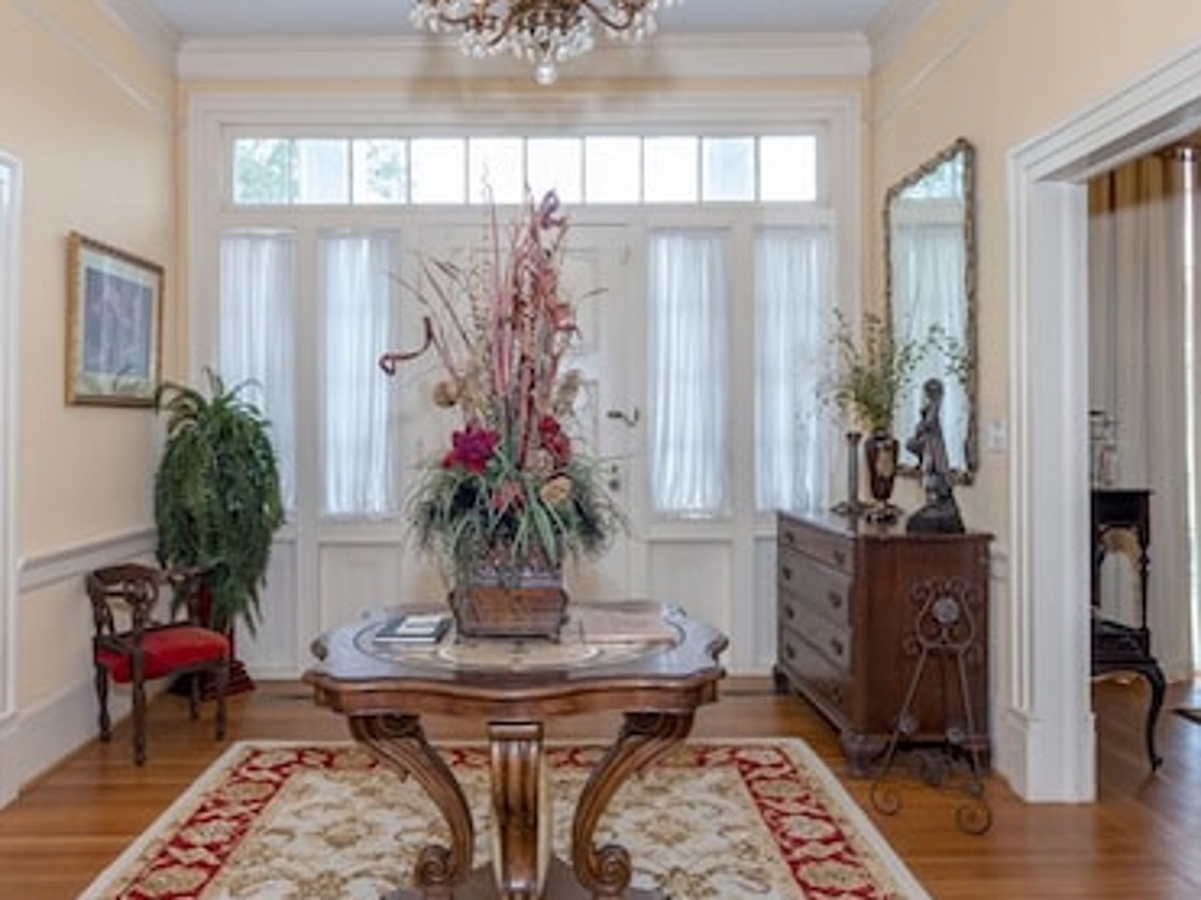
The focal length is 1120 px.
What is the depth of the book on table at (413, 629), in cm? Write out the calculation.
Edges: (377, 630), (452, 627)
Actual span ≈ 20.5 cm
Apparent span = √((452 − 377)² + (630 − 627)²) = 75 px
Distance from the camera = focal length × actual span / apparent span = 1120 × 20.5 / 75 = 306.1 cm
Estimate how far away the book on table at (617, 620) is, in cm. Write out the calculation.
Edges: (571, 623), (672, 623)
Actual span ≈ 28.3 cm
Apparent span = 672 − 571 = 101 px
Distance from the camera = focal length × actual span / apparent span = 1120 × 28.3 / 101 = 313.8 cm
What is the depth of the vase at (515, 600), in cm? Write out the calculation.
Edges: (448, 598), (568, 601)
Actual span ≈ 30.9 cm
Apparent span = √((568 − 448)² + (601 − 598)²) = 120 px
Distance from the camera = focal length × actual span / apparent span = 1120 × 30.9 / 120 = 288.4 cm
